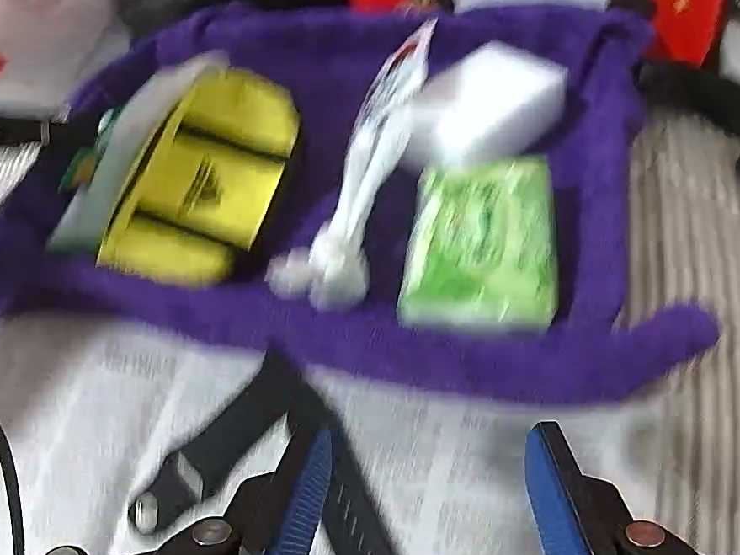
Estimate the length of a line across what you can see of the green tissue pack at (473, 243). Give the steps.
True size ≈ 5.4 cm
Opposite edges: (410, 243), (555, 243)
Apparent size = 555 - 410 = 145 px
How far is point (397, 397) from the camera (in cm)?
18.7
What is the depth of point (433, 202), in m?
0.201
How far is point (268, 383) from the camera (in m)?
0.195
